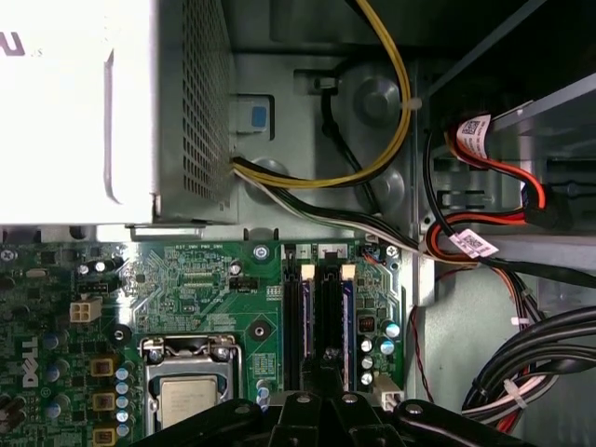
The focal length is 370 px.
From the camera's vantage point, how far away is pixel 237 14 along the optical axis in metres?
0.168

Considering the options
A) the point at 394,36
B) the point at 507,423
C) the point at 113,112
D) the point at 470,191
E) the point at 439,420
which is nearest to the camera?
the point at 113,112

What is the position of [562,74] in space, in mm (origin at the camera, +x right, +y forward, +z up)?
(85, 117, 49)

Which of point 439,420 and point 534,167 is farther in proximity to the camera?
point 534,167

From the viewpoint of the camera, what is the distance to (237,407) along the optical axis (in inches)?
4.18

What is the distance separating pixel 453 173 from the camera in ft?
0.711

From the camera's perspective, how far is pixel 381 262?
0.205 meters

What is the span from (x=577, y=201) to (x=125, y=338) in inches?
10.80

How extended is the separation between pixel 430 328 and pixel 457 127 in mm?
125

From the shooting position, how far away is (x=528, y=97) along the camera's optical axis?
0.433 feet

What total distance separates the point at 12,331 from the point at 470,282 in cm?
26.3

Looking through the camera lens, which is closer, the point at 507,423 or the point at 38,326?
the point at 507,423

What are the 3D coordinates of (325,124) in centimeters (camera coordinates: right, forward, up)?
(1.6, 21.4, 6.0)

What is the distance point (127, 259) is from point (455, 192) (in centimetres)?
18.9

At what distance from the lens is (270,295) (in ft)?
0.669

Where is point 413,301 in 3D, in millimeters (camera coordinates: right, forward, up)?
(68, 219, -44)

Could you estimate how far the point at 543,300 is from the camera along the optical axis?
16.8 centimetres

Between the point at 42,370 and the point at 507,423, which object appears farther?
the point at 42,370

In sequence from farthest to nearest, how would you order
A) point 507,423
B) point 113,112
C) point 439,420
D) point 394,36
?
1. point 394,36
2. point 507,423
3. point 439,420
4. point 113,112

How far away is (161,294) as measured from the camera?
0.199m

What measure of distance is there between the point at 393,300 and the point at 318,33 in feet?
0.489

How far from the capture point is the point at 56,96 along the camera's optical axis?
5.9 cm

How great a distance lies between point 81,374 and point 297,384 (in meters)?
0.116
